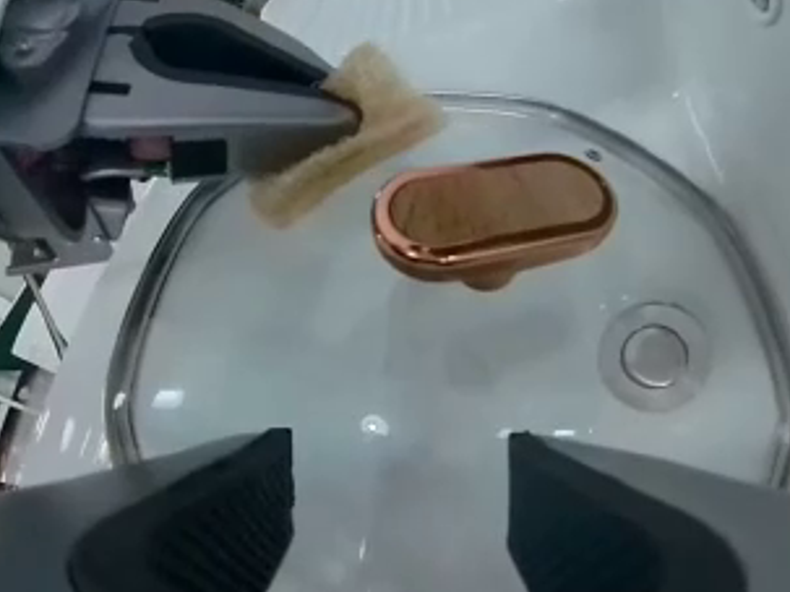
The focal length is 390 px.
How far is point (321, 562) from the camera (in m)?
0.196
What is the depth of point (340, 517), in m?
0.209
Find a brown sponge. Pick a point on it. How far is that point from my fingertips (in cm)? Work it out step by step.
Where the fingertips would meet: at (376, 424), depth ≈ 10.7 cm
Brown sponge: at (381, 123), depth ≈ 15.8 cm
Ahead = object depth - fingertip depth = 15.8 - 10.7 = 5.1 cm
Right of the fingertips ≈ -0.1 cm
Down from the fingertips ≈ -10.1 cm
Total distance = √(ahead² + right² + down²) = √(5.1² + (-0.1)² + (-10.1)²) = 11.3 cm
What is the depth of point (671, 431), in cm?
16.9
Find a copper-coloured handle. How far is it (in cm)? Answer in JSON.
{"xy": [494, 215], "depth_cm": 11.1}
